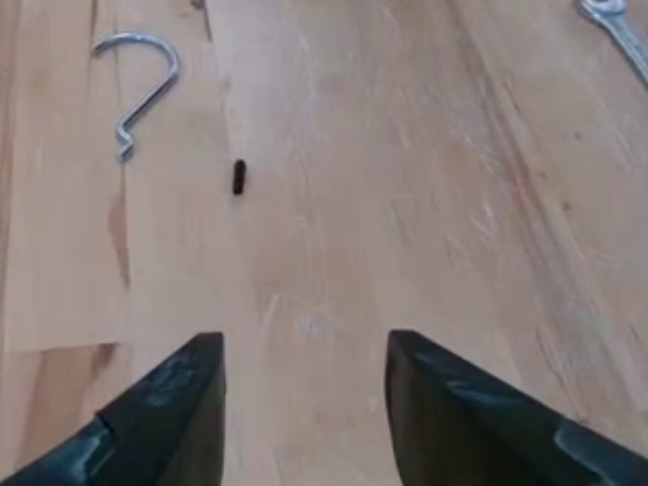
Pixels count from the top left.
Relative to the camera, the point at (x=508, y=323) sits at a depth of 0.254 m.
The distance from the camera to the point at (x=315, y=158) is 0.281 m.
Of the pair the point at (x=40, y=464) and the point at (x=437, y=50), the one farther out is the point at (x=437, y=50).
